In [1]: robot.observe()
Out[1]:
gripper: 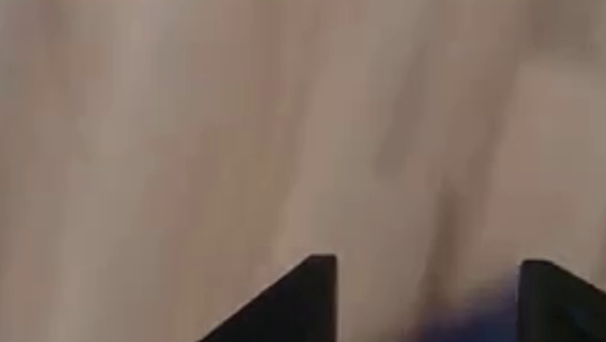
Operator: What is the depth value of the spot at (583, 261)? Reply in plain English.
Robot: The z-distance from the camera to the spot at (583, 261) is 244 mm.
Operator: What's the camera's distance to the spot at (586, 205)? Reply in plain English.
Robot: The camera is separated from the spot at (586, 205) by 244 mm.
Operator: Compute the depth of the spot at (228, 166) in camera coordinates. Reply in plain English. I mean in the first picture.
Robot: The scene depth at the spot at (228, 166) is 288 mm.
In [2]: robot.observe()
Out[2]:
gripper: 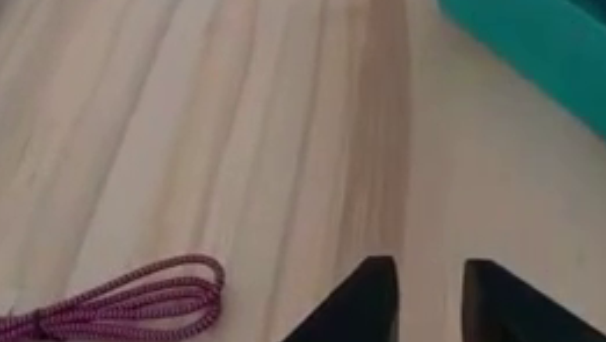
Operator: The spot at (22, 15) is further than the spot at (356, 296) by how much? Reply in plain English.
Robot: The extra depth of the spot at (22, 15) over the spot at (356, 296) is 387 mm.
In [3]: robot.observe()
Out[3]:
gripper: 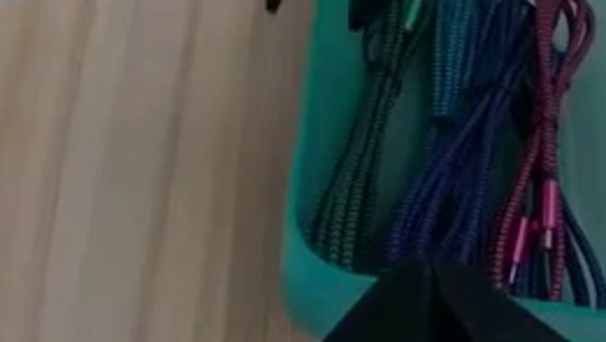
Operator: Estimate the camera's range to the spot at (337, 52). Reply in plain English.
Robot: The scene depth at the spot at (337, 52) is 292 mm.
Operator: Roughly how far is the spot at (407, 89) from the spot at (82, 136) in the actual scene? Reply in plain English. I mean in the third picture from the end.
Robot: The spot at (407, 89) and the spot at (82, 136) sit about 134 mm from each other.
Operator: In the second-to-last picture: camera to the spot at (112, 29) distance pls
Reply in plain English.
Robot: The camera is separated from the spot at (112, 29) by 445 mm.
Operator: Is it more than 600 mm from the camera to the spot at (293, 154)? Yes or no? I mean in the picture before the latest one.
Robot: no
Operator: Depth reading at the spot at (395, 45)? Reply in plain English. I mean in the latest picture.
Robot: The distance between the lens and the spot at (395, 45) is 294 mm.
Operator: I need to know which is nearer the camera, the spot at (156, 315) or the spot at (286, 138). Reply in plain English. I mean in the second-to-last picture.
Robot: Between the spot at (156, 315) and the spot at (286, 138), the one closer to the camera is the spot at (156, 315).
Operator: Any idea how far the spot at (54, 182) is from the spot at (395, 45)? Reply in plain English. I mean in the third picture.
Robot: The estimated distance from the spot at (395, 45) to the spot at (54, 182) is 135 mm.
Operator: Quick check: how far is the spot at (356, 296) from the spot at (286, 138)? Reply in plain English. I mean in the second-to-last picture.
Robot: The real-world distance between the spot at (356, 296) and the spot at (286, 138) is approximately 272 mm.
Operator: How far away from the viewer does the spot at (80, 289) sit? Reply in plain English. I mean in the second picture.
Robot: The distance from the camera to the spot at (80, 289) comes out to 332 mm.
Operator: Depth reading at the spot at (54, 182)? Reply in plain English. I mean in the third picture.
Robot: The range from the camera to the spot at (54, 182) is 259 mm.
